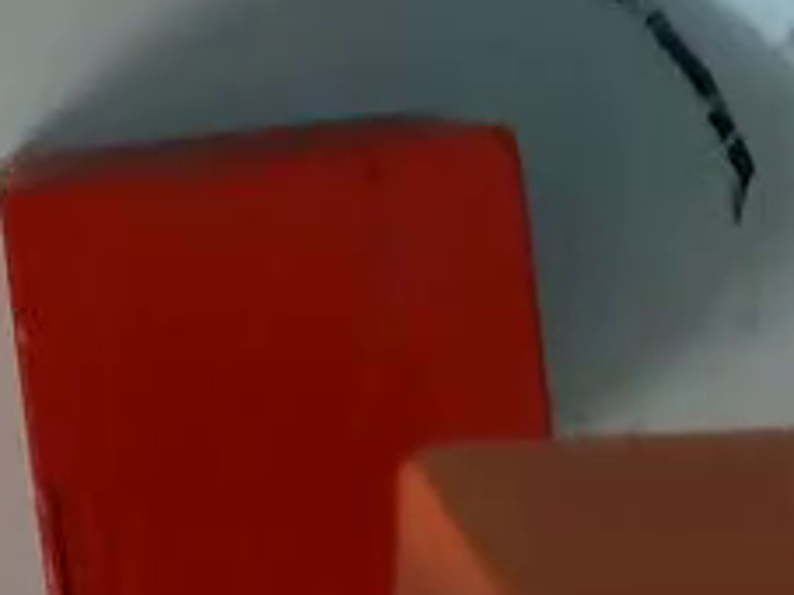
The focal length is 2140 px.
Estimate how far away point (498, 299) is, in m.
0.195
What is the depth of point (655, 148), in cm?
25.0
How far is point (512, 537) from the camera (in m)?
0.107
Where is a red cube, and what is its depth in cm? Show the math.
Position in the image: (260, 316)
Opposite edges: (30, 432), (541, 370)
Span in pixels = √((541 − 30)² + (432 − 370)²) = 515 px
Actual span ≈ 4.7 cm
Distance from the camera = focal length × actual span / span in pixels = 2140 × 4.7 / 515 = 19.5 cm
